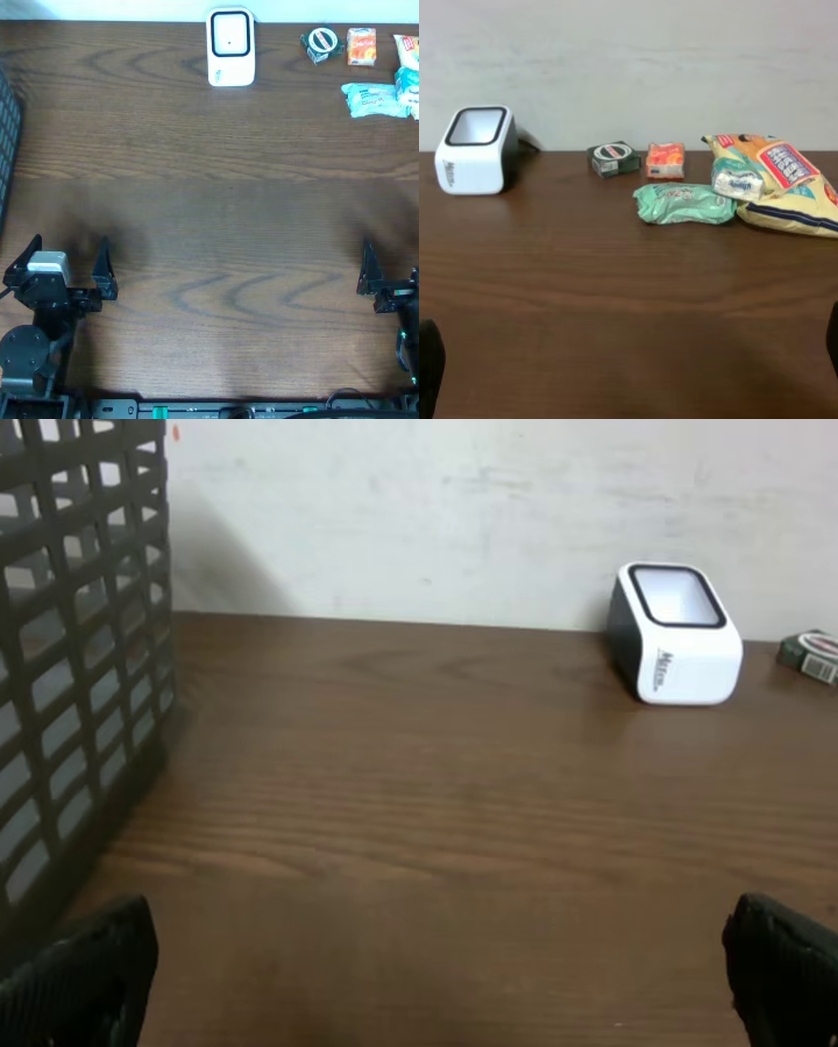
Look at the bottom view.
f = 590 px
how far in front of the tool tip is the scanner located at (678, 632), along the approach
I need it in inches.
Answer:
15.4 in
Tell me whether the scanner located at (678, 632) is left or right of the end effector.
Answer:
right
